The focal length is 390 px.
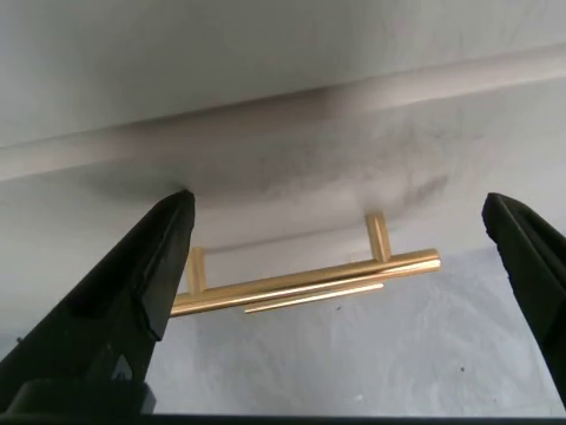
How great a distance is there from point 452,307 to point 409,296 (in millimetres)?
66

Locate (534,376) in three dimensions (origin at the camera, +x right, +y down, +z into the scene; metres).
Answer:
(0.368, 0.240, 0.536)

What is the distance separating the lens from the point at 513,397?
0.541 meters

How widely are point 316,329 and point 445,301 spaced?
0.206 m

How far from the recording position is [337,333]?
605 mm

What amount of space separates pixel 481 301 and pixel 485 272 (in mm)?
46

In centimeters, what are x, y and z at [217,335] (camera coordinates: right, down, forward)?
(-10.5, 20.1, 64.2)

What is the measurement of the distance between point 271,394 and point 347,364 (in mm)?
129

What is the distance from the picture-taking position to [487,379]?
0.548 meters

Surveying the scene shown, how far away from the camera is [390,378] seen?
1.867 feet

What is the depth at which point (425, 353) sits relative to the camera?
0.567 m

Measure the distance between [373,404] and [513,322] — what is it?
243mm

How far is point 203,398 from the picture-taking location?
0.629 m

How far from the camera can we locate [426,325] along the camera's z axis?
58.0 centimetres

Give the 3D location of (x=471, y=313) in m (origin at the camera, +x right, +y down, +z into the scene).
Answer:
(0.289, 0.155, 0.572)

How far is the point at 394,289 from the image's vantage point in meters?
0.599

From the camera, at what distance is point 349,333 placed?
0.601 m

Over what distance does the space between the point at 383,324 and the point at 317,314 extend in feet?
0.343
